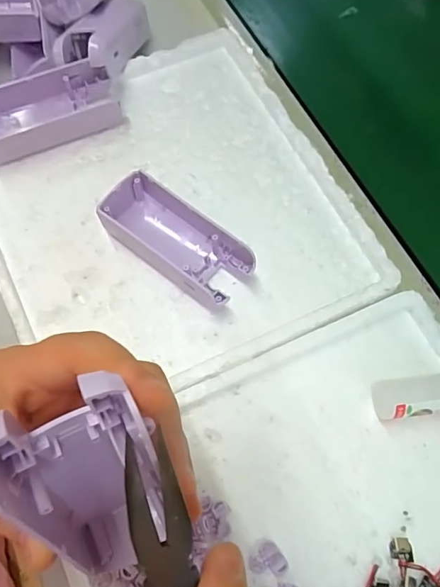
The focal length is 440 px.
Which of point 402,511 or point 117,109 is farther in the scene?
point 117,109

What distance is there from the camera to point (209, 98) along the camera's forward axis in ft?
1.293

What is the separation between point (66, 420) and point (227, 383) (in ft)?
0.488

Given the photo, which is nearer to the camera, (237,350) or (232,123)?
(237,350)

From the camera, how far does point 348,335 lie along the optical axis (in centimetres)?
29.2

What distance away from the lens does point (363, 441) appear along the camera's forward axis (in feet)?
0.864

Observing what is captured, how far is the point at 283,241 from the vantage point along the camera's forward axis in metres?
0.335

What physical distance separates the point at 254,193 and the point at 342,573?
0.265 metres

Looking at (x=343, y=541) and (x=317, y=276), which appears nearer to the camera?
(x=343, y=541)

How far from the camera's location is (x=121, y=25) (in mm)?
387

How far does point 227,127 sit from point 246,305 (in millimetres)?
158

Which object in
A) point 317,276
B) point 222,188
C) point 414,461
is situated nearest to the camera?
point 414,461

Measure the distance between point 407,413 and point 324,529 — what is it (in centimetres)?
8.4

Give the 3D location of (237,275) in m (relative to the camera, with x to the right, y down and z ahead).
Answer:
(0.012, -0.010, 0.317)

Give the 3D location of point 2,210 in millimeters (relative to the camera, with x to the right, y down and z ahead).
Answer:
(-161, -58, 342)

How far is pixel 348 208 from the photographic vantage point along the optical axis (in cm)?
33.5

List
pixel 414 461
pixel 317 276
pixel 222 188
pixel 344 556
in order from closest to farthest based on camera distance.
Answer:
1. pixel 344 556
2. pixel 414 461
3. pixel 317 276
4. pixel 222 188

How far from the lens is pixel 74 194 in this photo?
349 mm

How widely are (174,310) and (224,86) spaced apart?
0.678 feet

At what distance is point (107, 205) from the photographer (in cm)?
31.5

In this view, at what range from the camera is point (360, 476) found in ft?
0.832

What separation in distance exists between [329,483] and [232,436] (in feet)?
0.215

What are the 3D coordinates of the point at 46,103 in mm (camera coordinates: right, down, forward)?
(-138, -147, 380)
